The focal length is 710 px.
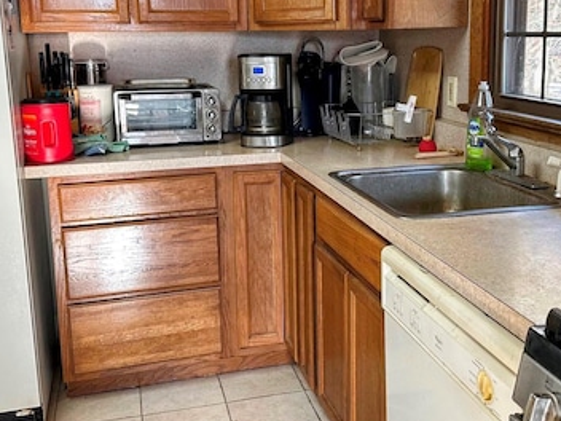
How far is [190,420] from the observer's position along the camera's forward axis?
2579mm

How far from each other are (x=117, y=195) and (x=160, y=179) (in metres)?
0.16

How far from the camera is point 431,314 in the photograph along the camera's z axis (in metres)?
1.37

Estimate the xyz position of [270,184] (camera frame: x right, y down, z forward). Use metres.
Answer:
(-0.04, -0.10, 2.72)

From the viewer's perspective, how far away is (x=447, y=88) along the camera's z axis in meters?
2.63

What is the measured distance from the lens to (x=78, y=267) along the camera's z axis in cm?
263

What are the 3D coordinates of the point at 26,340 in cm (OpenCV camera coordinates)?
(-85, 43, 247)

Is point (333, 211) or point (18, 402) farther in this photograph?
point (18, 402)

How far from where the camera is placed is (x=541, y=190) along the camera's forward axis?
6.29 ft

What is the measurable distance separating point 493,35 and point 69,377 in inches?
77.6

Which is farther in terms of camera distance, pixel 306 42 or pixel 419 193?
pixel 306 42

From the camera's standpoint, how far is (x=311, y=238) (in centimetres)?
237

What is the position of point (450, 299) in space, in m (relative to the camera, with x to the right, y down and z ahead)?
(0.32, 0.17, 1.32)

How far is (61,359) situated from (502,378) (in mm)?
2095

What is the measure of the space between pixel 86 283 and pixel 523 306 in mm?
1883

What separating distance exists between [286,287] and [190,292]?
1.20ft

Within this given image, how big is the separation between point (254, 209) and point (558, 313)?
1.84 metres

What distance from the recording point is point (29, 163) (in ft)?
8.20

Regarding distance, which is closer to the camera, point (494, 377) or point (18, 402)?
point (494, 377)

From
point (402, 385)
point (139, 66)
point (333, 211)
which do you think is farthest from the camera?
point (139, 66)

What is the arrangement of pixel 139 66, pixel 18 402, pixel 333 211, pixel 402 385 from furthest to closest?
pixel 139 66, pixel 18 402, pixel 333 211, pixel 402 385

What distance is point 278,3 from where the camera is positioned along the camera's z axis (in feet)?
8.80

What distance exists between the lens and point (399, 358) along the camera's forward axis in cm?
158
